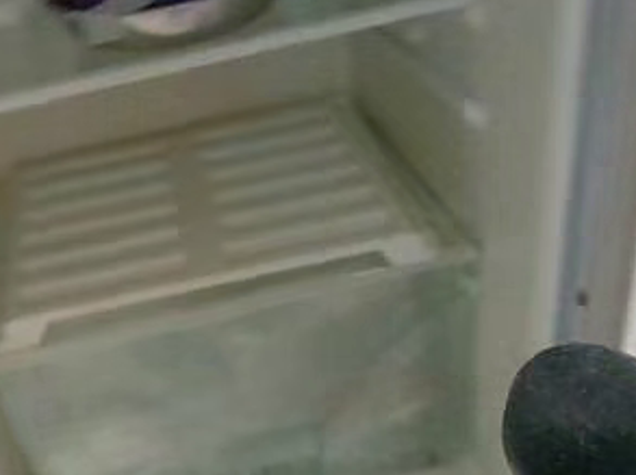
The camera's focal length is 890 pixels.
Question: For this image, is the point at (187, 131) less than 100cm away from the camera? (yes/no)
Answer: Yes.

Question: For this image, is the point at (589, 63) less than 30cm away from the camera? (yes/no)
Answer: No.

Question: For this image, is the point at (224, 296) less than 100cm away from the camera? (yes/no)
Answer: Yes.

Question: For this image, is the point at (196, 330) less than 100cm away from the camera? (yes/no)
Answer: Yes.

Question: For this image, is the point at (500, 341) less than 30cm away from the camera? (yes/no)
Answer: No.

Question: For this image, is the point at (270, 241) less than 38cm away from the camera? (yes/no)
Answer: No.

